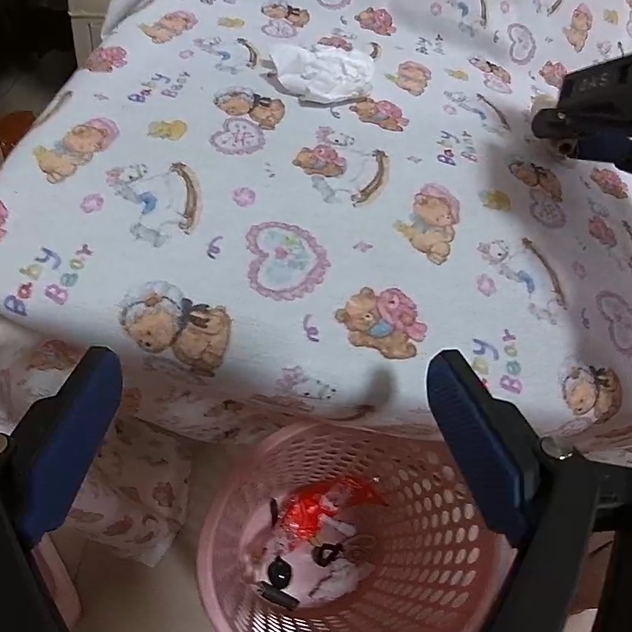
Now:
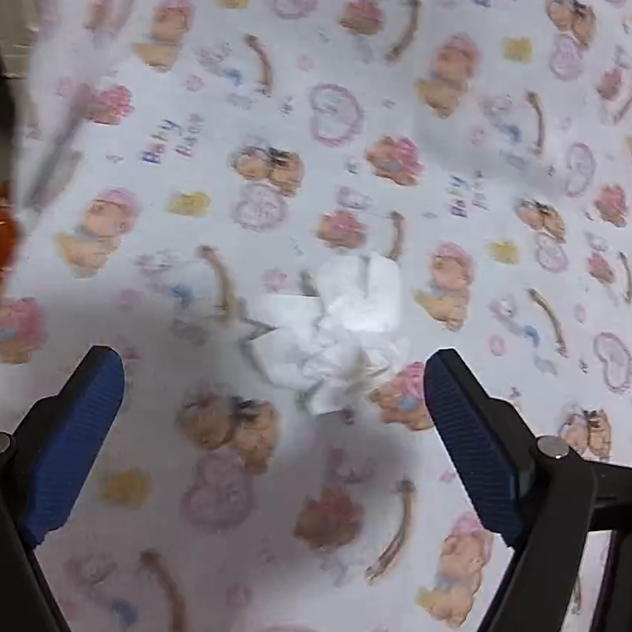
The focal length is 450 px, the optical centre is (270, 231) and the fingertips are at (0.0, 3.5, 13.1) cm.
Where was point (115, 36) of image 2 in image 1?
out of view
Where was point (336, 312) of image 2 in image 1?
[328, 52]
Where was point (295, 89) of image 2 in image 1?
out of view
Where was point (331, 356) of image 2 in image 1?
[323, 64]
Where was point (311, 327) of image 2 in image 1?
[310, 52]
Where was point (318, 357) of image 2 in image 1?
[313, 64]
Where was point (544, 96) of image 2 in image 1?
out of view
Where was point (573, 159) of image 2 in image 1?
[515, 35]
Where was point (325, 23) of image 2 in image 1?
out of view
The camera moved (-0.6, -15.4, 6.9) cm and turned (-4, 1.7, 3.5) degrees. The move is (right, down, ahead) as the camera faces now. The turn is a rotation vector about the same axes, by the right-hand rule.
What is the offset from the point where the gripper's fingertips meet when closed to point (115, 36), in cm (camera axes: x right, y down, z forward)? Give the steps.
In image 1: out of view, so can't triangulate
Depth ≈ 23.0 cm
Right of the camera ≈ -8.9 cm
Down from the camera ≈ -11.2 cm
From the fingertips = (right, down, depth) − fingertips = (-8.9, -11.2, 23.0) − (0.0, 3.5, 13.1) = (-8.9, -14.7, 9.9) cm
If I closed now, would that point be between the fingertips? no
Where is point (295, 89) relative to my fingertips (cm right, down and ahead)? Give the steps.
In image 1: out of view, so can't triangulate
Depth ≈ 24.2 cm
Right of the camera ≈ 1.4 cm
Down from the camera ≈ -7.9 cm
From the fingertips = (right, down, depth) − fingertips = (1.4, -7.9, 24.2) − (0.0, 3.5, 13.1) = (1.4, -11.4, 11.1) cm
If I closed now, would that point be between the fingertips? no
